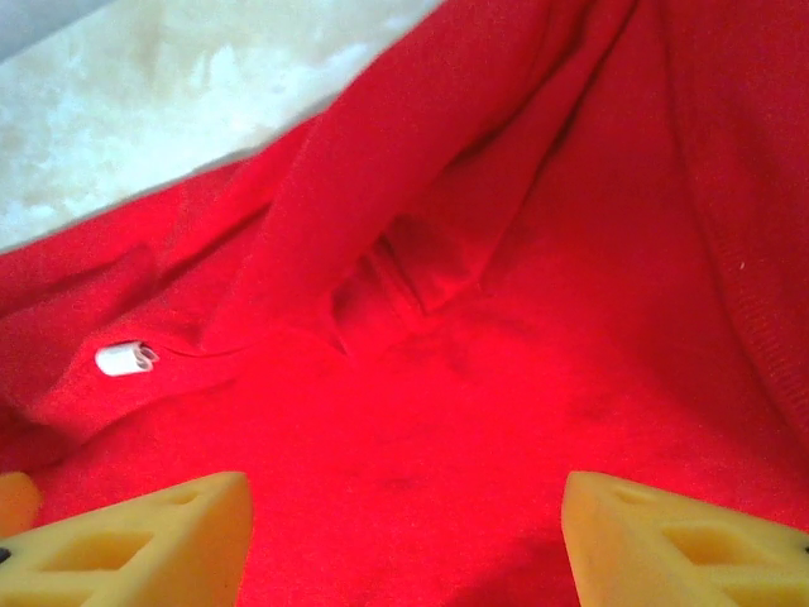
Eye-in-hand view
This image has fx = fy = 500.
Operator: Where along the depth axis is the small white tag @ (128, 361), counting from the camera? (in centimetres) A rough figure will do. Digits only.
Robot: 17
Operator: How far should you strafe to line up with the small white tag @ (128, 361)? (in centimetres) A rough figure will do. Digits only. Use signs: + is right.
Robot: -10
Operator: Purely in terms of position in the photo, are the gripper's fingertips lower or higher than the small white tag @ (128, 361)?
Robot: lower
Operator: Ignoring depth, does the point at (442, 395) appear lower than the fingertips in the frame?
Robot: no
